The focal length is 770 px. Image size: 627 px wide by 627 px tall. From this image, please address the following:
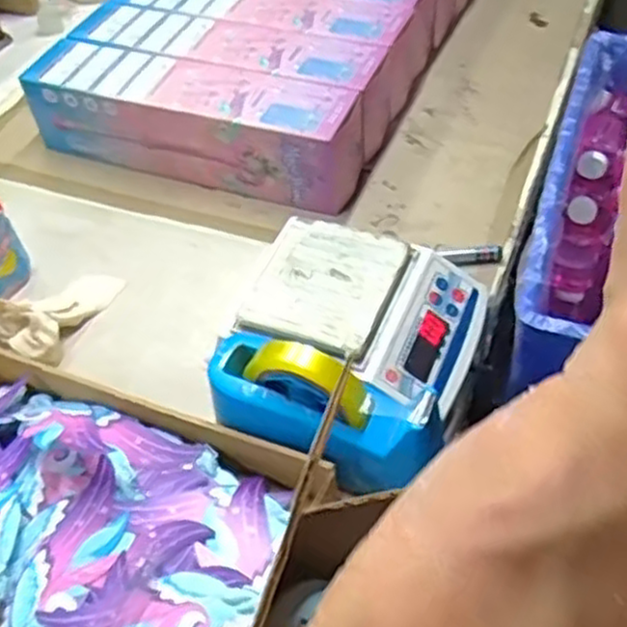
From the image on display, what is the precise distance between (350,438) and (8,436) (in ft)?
1.03

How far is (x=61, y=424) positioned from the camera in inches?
26.38

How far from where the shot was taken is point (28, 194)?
3.067 feet

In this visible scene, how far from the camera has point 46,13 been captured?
118.8cm

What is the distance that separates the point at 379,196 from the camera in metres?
0.91

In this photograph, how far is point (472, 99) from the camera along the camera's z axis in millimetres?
1032

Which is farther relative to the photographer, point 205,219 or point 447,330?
point 205,219

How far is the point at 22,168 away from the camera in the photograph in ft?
3.21

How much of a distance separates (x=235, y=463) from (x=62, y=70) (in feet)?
1.76

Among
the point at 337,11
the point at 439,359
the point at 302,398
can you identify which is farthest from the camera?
the point at 337,11

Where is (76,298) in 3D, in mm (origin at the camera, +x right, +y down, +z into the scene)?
(-253, -16, 825)

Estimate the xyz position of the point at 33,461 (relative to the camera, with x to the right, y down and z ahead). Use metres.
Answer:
(-0.242, 0.128, 0.673)

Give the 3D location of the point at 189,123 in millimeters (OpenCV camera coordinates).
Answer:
(-141, -215, 868)

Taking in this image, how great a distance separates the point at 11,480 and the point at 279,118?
0.45 m

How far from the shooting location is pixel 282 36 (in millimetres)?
935

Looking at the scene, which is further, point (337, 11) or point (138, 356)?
point (337, 11)

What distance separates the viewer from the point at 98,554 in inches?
24.41

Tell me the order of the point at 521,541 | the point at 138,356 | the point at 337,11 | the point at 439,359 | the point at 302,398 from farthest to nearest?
1. the point at 337,11
2. the point at 138,356
3. the point at 439,359
4. the point at 302,398
5. the point at 521,541

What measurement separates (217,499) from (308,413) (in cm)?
10.7

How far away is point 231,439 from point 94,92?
1.546 feet

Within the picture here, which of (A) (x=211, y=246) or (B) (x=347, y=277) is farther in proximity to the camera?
(A) (x=211, y=246)

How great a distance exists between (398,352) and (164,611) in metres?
0.29

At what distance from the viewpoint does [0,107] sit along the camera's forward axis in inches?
40.59
